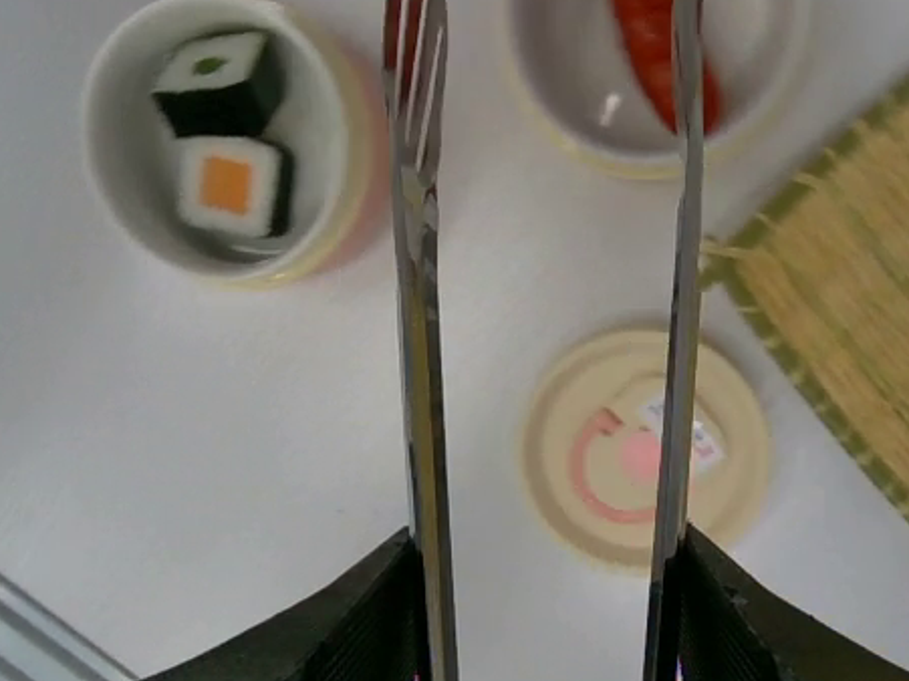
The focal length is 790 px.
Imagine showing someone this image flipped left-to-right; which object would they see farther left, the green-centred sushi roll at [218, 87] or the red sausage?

The red sausage.

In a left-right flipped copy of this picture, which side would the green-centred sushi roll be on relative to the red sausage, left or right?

Right.

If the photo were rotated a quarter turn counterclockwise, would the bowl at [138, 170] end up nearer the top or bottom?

Bottom.

